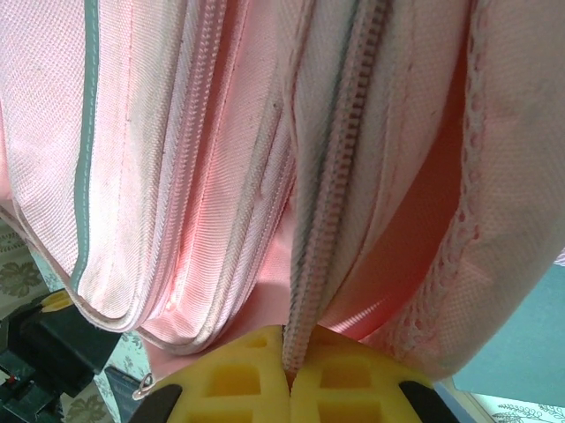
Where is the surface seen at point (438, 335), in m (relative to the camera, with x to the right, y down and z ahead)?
(0.032, 0.026, 0.071)

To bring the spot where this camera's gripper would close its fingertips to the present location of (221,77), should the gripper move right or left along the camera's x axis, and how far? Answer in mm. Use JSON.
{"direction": "left", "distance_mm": 20}

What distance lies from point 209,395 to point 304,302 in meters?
0.02

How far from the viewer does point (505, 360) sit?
0.16 metres

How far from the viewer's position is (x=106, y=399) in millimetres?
586

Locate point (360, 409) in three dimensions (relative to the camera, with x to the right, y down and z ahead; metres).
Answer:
(0.013, 0.033, 0.058)

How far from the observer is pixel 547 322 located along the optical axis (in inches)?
5.91

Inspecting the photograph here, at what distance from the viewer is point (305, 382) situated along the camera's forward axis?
0.06 metres

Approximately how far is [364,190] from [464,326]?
0.03 m

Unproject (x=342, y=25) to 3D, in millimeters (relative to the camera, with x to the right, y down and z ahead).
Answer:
(10, -32, 60)

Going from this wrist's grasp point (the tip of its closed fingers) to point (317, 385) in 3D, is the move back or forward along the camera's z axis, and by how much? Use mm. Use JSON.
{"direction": "back", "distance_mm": 32}

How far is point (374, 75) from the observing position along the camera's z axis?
6.1 cm

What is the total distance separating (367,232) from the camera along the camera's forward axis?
0.236 ft

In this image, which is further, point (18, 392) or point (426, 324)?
point (18, 392)

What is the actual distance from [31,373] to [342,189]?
25.2 centimetres

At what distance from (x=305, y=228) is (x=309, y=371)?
0.03 meters

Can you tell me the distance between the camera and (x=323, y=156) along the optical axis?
6.7 centimetres

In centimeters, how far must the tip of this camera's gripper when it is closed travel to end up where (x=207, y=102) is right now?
7.2

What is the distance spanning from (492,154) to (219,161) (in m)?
0.08

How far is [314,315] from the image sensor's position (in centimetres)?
7.1

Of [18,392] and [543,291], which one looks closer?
[543,291]

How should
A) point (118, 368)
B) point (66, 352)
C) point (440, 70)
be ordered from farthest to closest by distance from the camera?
1. point (118, 368)
2. point (66, 352)
3. point (440, 70)

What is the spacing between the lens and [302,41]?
0.207ft

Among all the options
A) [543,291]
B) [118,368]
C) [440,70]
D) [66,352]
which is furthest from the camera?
[118,368]

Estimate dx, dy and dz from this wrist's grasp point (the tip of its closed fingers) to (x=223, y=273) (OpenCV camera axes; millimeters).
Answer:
(-22, -14, 24)

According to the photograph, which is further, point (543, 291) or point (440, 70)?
point (543, 291)
